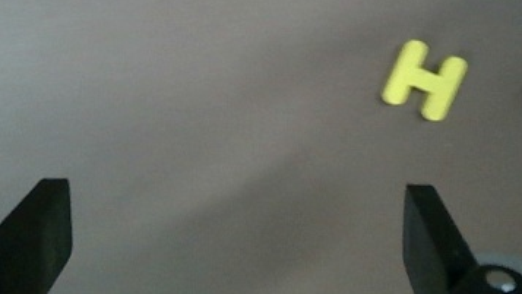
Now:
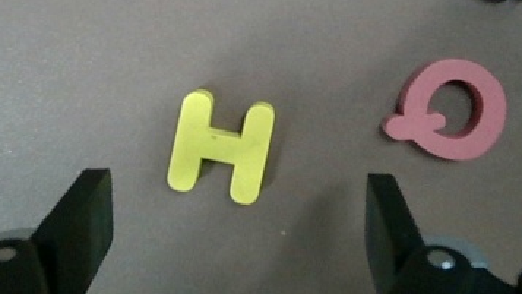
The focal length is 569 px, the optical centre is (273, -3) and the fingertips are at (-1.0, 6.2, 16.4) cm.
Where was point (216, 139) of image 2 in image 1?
[422, 74]
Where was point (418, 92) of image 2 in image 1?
out of view
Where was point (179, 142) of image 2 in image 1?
[395, 72]
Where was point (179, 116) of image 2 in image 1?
[398, 54]
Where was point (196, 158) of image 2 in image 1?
[405, 85]
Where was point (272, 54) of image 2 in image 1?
[466, 27]
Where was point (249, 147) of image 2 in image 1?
[443, 83]
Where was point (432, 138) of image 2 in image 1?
out of view
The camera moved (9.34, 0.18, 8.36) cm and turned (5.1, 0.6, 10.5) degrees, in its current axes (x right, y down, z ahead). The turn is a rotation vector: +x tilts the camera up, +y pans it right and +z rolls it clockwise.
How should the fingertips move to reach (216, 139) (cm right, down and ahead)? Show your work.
In image 1: (422, 74)
Lens distortion: small
Corrected for the turn = (422, 74) rotated by (-5.1, -0.6, -10.5) degrees = (434, 97)
Shift in x = 434 - 216 = 218 px
Pixels from centre = 434 - 273 = 161 px
Depth = (focal length × move right - pixels from centre × move ahead) / shift = (569 × 9.34 - 161 × 8.36) / 218 = (5314.46 - 1345.96) / 218 = 3968.5 / 218 = 18.2 cm
Right of the camera = (x - centre x) × depth / focal length = (216 - 273) × 18.2 / 569 = -1.8 cm
Down from the camera = (y - centre y) × depth / focal length = (139 - (-3)) × 18.2 / 569 = 4.5 cm
From the fingertips = (right, down, depth) - fingertips = (-1.8, 4.5, 18.2) - (-1.0, 6.2, 16.4) = (-0.8, -1.7, 1.8) cm
Between the fingers? no
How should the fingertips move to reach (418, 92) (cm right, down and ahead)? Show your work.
In image 1: out of view, so can't triangulate
Depth by eye ≈ 18.0 cm
Right of the camera = (x - centre x) × depth / focal length = (418 - 273) × 18.0 / 569 = 4.6 cm
Down from the camera = (y - centre y) × depth / focal length = (92 - (-3)) × 18.0 / 569 = 3.0 cm
From the fingertips = (right, down, depth) - fingertips = (4.6, 3.0, 18.0) - (-1.0, 6.2, 16.4) = (5.6, -3.2, 1.6) cm
Between the fingers? no
